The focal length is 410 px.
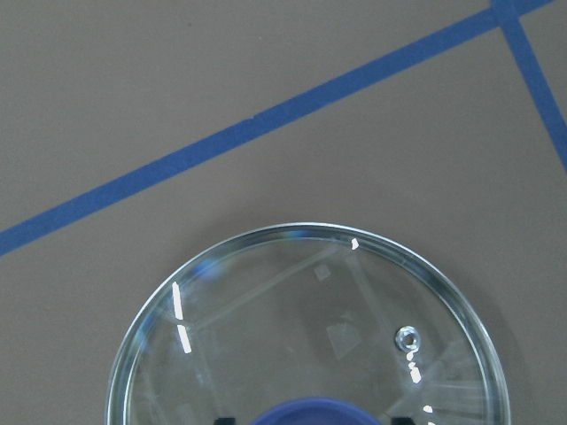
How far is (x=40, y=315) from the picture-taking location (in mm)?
193

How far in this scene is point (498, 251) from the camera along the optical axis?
0.201 meters

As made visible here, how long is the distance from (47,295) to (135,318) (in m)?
0.042

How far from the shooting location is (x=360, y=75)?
0.196 meters

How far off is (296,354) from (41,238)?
0.132 metres

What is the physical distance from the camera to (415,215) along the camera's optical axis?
19.9cm

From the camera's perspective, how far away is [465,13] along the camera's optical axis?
0.197 metres

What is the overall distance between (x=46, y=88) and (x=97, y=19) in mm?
40

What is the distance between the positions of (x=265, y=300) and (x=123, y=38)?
139mm

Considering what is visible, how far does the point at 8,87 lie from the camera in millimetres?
190

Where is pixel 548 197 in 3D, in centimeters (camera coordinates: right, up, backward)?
(13.0, 0.8, -20.1)

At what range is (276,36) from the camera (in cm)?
19.4

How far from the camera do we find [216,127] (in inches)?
7.64

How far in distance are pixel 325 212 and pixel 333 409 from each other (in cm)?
8.6

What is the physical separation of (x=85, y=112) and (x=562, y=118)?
229 millimetres

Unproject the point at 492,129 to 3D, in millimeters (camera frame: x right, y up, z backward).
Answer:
(101, 41, -199)

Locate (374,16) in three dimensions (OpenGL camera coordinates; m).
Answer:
(0.043, 0.094, -0.195)

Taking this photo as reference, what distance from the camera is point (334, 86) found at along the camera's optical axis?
0.642 ft
